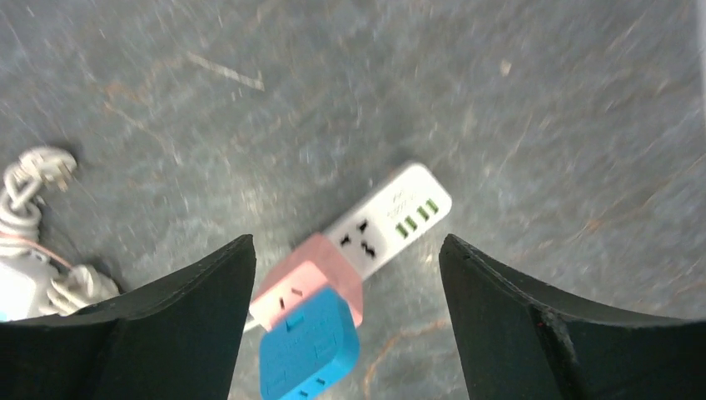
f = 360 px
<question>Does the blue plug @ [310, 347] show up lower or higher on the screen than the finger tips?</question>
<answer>The blue plug @ [310, 347] is lower in the 2D image.</answer>
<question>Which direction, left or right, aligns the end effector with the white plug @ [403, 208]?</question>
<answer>I'd say right.</answer>
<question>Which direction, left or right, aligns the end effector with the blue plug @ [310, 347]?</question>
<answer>I'd say left.</answer>
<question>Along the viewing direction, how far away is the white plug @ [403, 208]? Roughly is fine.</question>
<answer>It's 29 cm away.</answer>
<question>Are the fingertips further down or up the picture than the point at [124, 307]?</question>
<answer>The fingertips are further up in the picture.</answer>
